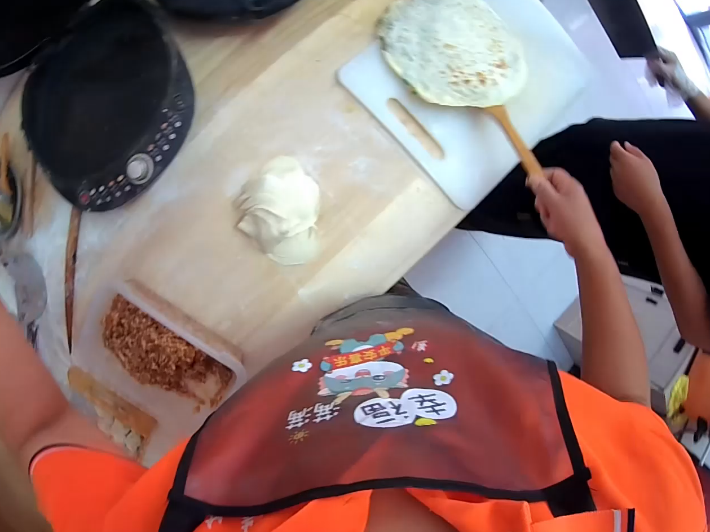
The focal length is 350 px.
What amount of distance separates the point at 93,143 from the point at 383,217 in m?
0.468

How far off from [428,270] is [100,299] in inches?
46.02

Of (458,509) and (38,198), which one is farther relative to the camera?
(38,198)

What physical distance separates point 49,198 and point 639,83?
1.157m

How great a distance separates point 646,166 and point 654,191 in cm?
4.9

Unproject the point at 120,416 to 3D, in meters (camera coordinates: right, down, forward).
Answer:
(-0.426, 0.277, 0.482)

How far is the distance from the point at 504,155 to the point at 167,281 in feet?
1.853

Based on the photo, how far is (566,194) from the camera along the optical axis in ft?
1.250

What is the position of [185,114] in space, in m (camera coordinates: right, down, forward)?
(-0.225, -0.204, 0.391)

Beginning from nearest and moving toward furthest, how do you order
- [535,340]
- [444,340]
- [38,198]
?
[444,340], [38,198], [535,340]

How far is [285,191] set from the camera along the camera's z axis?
0.444m

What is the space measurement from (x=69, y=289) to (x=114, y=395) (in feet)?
0.668

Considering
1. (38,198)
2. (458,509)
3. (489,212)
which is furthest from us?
(489,212)

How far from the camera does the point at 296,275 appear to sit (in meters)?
0.522

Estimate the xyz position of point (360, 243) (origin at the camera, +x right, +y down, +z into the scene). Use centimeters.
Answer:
(0.8, -3.3, 52.2)

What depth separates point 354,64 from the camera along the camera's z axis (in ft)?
1.502

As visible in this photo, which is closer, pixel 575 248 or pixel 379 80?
pixel 575 248

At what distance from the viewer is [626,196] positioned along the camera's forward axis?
417 millimetres

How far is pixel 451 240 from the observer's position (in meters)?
1.468

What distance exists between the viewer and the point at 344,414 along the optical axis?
0.232m

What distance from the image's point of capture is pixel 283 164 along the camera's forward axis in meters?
0.481

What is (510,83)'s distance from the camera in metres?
0.448
